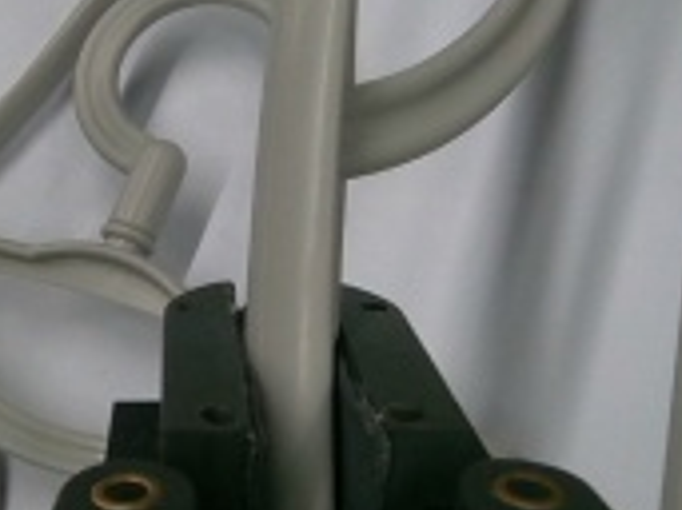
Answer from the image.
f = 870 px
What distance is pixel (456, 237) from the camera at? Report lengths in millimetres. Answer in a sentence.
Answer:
Pixel (456, 237) sits 208 mm from the camera.
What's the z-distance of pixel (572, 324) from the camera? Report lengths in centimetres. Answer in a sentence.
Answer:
Pixel (572, 324) appears at a camera distance of 19.7 cm.
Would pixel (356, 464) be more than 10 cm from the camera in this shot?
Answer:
no
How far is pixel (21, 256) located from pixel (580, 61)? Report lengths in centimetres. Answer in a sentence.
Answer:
As the crow flies, pixel (21, 256) to pixel (580, 61) is 14.3 cm.
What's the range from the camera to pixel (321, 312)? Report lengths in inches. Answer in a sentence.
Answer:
From the lens, pixel (321, 312) is about 3.7 in away.
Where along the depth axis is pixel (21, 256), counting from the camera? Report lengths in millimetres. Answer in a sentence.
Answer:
In this image, the depth of pixel (21, 256) is roughly 195 mm.
